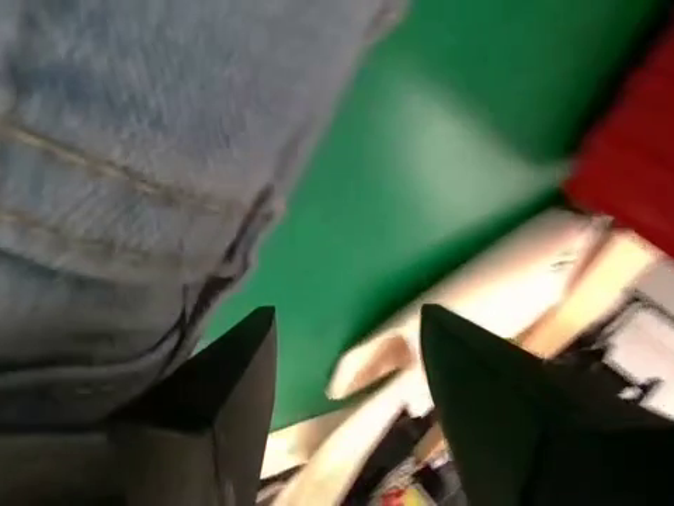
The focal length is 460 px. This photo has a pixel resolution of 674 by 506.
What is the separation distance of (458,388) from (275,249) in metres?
0.09

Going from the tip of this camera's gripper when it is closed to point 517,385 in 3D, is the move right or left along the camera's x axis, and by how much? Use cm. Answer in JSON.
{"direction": "right", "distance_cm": 2.4}

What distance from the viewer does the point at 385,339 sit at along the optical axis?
0.853 feet

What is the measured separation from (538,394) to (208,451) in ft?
0.15

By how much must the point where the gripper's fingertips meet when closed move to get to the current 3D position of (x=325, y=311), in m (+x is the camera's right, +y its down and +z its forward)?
(-0.009, 0.008, 0.102)

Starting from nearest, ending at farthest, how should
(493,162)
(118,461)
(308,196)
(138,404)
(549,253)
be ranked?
(118,461)
(138,404)
(308,196)
(493,162)
(549,253)

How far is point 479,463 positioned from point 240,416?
44mm

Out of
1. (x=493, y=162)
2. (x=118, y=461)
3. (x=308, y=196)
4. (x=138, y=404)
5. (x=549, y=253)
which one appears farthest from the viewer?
(x=549, y=253)

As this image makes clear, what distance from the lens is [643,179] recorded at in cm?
25.6

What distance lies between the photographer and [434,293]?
265mm

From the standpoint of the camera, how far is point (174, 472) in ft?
0.14

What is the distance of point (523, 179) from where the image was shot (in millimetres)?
259

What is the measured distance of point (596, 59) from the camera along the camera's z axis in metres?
0.22

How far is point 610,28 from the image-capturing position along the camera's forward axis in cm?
20.7

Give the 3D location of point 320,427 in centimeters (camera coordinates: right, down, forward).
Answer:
(-1.1, 11.3, 29.4)

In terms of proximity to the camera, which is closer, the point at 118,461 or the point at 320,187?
the point at 118,461

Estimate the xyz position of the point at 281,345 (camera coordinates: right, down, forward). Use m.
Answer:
(-0.026, 0.042, 0.207)

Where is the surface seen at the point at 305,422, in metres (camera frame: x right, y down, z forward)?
(-0.021, 0.109, 0.292)

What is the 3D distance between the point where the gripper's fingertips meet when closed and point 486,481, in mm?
42

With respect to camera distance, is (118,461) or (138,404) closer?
(118,461)

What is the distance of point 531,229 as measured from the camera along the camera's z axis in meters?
0.31

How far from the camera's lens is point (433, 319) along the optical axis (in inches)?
4.03

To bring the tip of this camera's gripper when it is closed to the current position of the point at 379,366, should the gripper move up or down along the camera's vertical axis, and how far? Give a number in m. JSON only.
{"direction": "down", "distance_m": 0.048}

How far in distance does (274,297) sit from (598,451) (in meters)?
0.14

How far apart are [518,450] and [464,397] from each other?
1.8cm

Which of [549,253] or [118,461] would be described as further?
[549,253]

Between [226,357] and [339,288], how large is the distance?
0.13 meters
